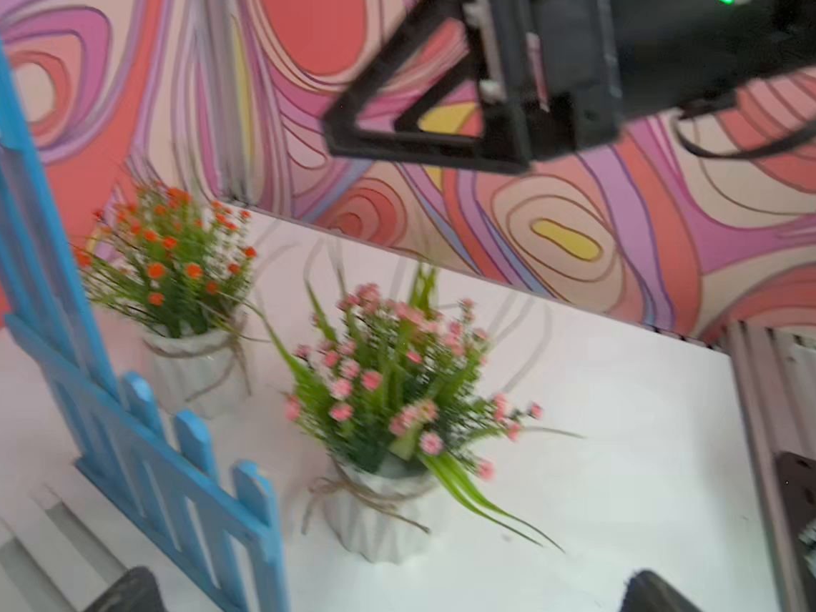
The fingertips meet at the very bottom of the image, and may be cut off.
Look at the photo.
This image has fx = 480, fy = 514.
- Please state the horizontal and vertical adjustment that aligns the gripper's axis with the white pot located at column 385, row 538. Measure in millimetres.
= right: 1 and down: 174
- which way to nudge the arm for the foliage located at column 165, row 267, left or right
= left
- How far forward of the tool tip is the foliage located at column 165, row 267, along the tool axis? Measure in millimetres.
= 267
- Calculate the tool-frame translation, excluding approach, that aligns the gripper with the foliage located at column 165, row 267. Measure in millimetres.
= left: 159 and down: 35
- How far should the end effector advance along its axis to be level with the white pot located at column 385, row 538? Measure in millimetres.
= 162
